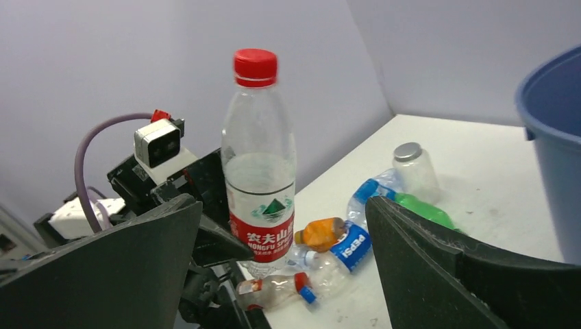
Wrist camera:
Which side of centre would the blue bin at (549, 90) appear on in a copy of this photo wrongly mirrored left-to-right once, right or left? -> left
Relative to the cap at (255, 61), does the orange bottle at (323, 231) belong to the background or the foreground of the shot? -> the background
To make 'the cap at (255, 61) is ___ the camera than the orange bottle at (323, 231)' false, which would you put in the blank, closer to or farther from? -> farther from
